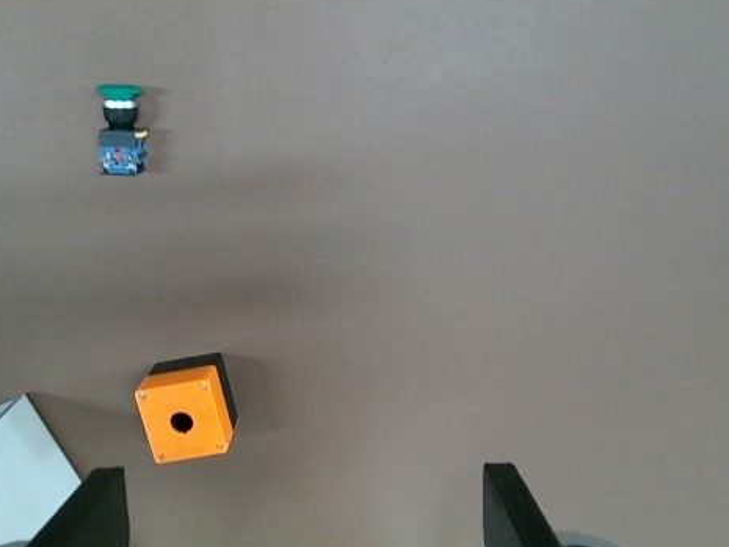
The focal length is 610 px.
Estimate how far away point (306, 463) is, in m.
0.65
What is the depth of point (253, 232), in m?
0.59
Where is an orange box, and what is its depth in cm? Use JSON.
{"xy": [187, 408], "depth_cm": 56.3}
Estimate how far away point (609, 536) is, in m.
0.68
